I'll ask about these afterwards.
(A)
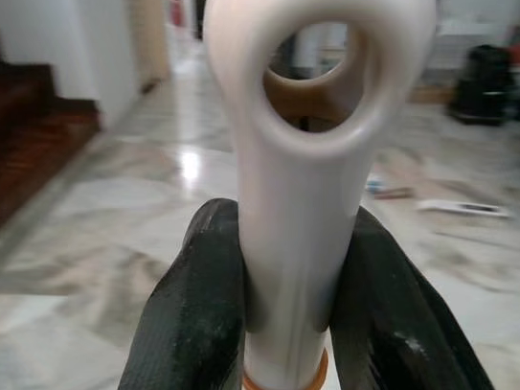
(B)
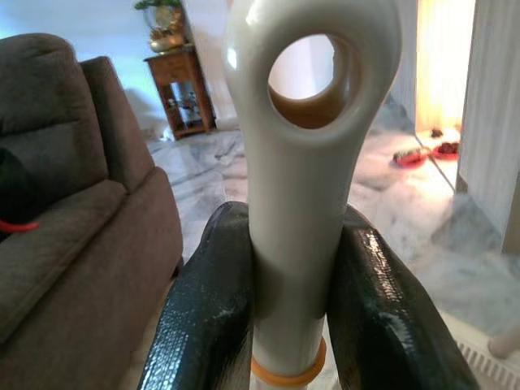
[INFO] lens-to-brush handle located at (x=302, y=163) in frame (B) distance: 5.9 centimeters
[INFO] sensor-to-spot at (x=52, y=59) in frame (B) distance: 82.8 centimeters
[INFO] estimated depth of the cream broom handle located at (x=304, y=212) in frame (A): 6.2 centimeters
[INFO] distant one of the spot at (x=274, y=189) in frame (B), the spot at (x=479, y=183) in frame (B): the spot at (x=479, y=183) in frame (B)
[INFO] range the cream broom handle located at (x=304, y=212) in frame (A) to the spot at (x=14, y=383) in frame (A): 108.5 centimeters
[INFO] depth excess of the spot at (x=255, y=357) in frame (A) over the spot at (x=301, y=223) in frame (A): 2.6 centimeters
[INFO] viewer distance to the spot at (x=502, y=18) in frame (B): 93.0 centimeters
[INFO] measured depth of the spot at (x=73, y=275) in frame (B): 78.9 centimeters
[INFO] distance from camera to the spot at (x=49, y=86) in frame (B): 82.4 centimeters
